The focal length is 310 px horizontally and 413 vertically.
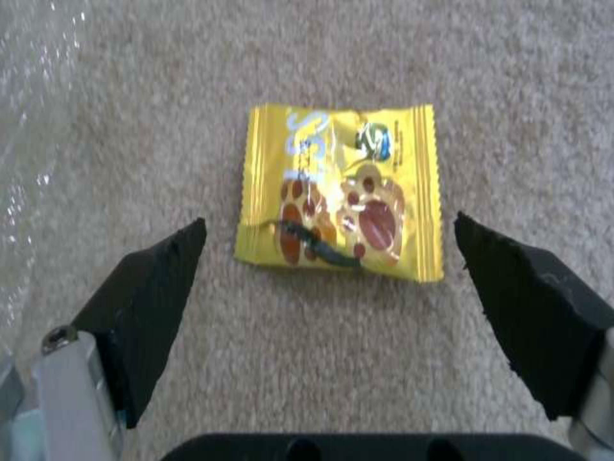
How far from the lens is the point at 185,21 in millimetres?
171

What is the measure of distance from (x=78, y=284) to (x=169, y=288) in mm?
81

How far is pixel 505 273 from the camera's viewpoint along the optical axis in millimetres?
96

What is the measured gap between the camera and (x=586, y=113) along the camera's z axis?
0.520 ft

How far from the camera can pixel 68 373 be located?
6.2 centimetres

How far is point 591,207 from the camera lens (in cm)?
14.9

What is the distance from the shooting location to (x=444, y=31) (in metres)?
0.170

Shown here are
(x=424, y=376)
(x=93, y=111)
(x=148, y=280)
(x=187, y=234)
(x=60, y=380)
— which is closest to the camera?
(x=60, y=380)

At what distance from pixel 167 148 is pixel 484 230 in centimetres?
14.4

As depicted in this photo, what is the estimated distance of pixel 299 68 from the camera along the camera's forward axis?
165mm

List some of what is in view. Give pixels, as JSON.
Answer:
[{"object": "flat yellow wrapper", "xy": [343, 193]}]

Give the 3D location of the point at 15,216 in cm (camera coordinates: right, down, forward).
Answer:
(-14.3, -0.5, 15.2)

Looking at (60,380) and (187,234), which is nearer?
(60,380)

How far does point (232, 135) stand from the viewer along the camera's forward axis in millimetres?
158

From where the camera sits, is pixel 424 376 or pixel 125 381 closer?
pixel 125 381

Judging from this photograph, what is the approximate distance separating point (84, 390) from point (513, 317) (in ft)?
0.363

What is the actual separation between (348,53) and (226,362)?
132mm

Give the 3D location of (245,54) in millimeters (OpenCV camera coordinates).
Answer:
(-33, -71, 167)
